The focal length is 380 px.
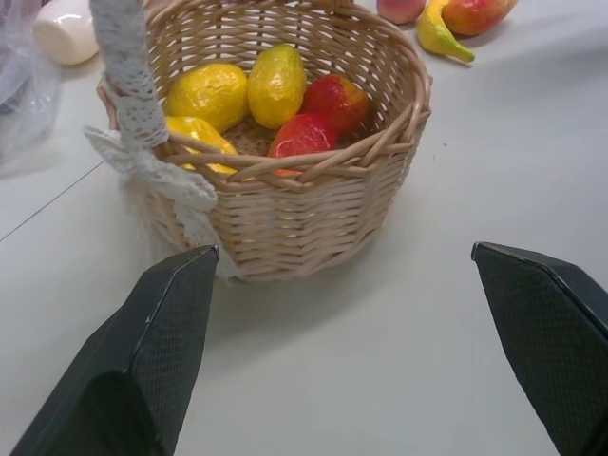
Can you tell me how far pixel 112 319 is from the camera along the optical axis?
6.4 centimetres

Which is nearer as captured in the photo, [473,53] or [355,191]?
[355,191]

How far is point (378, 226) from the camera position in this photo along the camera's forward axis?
0.234 m

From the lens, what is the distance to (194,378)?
3.10 inches

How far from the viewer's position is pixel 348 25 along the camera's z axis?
0.286 metres

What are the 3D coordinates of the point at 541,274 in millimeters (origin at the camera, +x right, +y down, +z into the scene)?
(47, 9, 74)

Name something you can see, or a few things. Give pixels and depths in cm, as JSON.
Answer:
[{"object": "basket", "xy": [286, 229], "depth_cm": 19.4}]

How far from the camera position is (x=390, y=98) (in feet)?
0.921

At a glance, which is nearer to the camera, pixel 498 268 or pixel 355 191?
pixel 498 268

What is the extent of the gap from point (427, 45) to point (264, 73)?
0.840 ft

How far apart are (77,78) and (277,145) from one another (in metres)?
0.274

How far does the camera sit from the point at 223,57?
12.09 inches

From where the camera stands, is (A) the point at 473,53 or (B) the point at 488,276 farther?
(A) the point at 473,53

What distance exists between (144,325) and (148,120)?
120 mm

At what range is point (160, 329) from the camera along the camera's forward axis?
64 mm

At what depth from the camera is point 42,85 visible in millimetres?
368

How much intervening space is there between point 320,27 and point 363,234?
0.183m

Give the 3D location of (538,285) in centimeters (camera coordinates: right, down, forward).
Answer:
(4.7, 1.1, 7.4)
